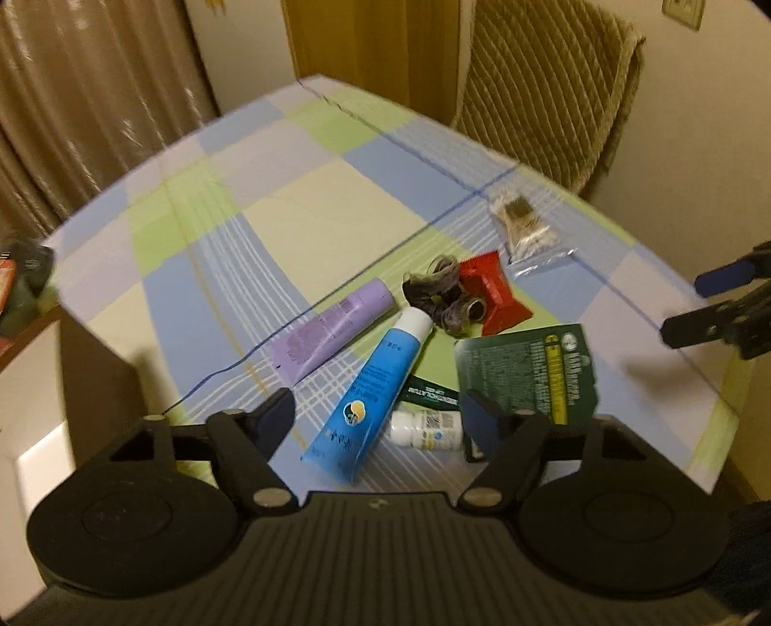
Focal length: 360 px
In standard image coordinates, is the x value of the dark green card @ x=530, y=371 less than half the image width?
no
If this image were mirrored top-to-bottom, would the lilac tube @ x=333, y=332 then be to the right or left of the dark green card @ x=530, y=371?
left
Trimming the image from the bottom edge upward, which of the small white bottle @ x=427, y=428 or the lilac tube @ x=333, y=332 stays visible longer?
the lilac tube
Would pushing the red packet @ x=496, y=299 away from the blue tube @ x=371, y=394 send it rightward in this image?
yes
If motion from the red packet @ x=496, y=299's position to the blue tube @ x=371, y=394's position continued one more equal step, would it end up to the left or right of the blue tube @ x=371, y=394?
left
